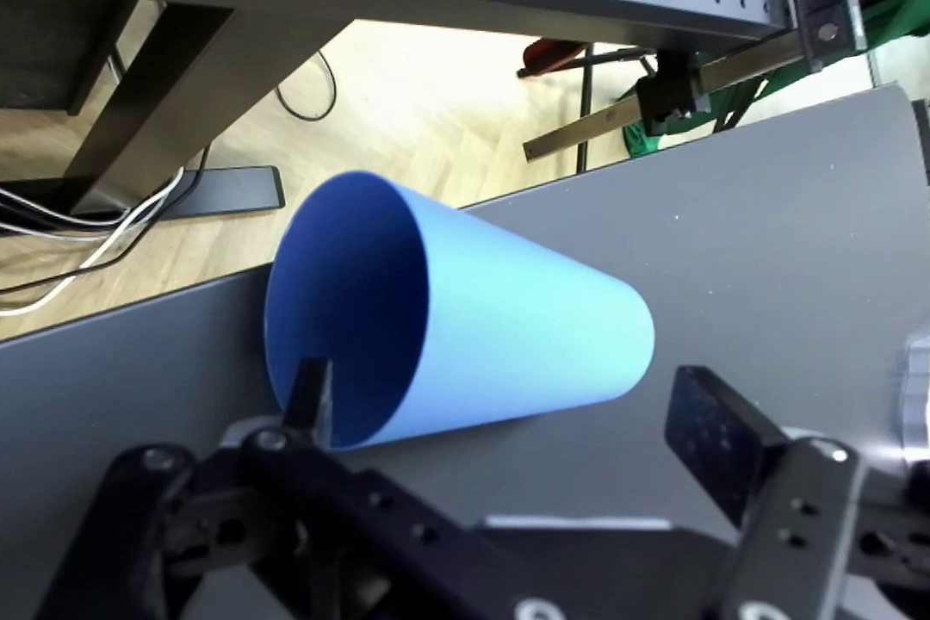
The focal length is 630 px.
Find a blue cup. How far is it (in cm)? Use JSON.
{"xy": [474, 332], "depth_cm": 17.4}
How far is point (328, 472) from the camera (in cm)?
10.4
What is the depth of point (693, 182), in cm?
41.2
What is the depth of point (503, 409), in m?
0.208
